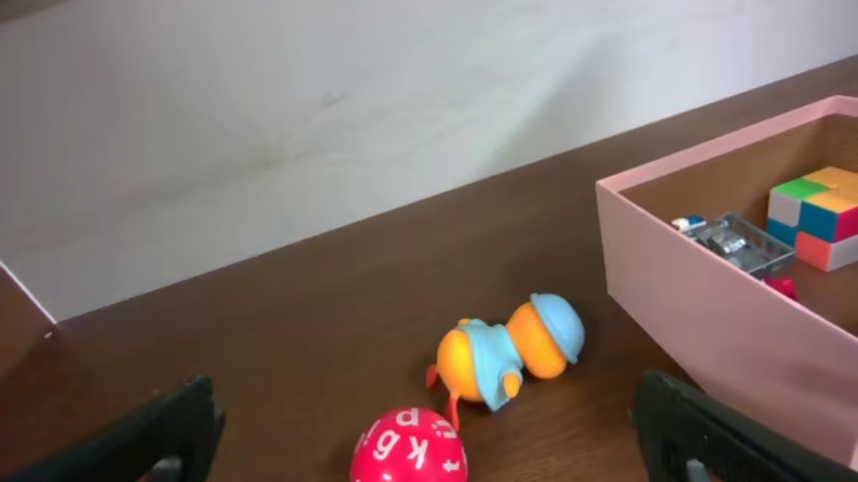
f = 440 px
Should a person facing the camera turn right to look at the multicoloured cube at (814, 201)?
No
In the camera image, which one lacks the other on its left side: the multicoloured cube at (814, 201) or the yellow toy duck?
The yellow toy duck
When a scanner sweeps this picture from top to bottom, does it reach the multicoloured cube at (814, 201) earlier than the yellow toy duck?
Yes
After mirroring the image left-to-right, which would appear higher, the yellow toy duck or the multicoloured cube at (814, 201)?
The multicoloured cube
